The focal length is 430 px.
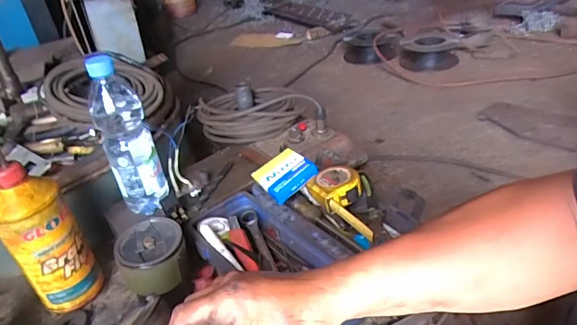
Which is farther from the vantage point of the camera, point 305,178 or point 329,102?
point 329,102

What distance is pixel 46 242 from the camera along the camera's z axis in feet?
1.77

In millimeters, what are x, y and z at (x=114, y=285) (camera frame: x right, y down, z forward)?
(-258, 183, 645)

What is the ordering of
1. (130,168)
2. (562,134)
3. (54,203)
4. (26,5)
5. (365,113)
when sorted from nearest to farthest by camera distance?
1. (54,203)
2. (130,168)
3. (562,134)
4. (365,113)
5. (26,5)

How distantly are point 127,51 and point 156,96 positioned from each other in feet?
1.24

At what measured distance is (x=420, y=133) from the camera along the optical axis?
58.06 inches

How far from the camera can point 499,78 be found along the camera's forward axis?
1684 millimetres

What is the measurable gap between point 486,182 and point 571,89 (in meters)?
0.64

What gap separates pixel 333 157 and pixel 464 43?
4.888 feet

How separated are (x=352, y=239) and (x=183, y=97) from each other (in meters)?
1.38

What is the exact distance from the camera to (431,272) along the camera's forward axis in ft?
1.15

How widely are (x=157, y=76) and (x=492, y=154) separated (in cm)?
99.5

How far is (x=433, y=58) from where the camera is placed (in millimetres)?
1793

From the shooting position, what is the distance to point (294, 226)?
613mm

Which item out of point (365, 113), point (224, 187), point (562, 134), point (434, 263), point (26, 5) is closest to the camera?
point (434, 263)

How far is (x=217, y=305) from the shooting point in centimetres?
32.2

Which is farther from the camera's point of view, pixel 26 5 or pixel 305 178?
pixel 26 5

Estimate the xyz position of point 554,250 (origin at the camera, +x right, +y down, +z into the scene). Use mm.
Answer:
(208, 69, 339)

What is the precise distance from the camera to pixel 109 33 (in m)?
1.09

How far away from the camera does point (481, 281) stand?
1.138 ft

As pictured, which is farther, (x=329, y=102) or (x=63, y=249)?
(x=329, y=102)

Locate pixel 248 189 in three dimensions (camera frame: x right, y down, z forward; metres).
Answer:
(-0.064, 0.044, 0.695)

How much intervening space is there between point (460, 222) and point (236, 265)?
0.31 m
